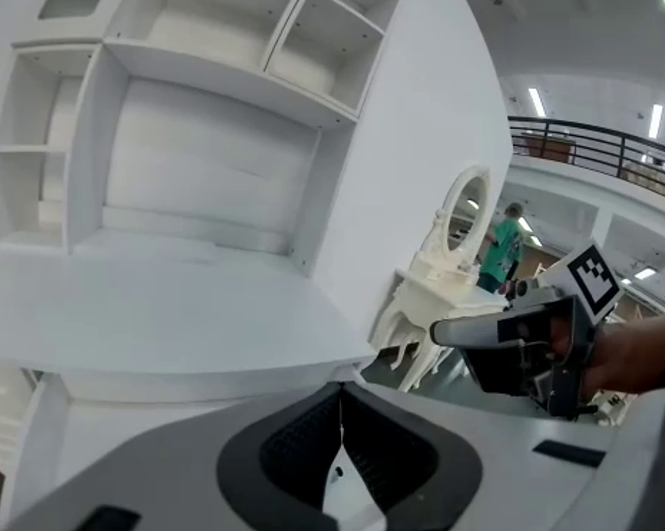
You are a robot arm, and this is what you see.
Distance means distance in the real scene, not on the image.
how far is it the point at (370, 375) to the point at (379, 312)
47.3 cm.
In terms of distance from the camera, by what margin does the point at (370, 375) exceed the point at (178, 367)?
117.2 cm.
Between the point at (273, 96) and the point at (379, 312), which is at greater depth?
The point at (379, 312).
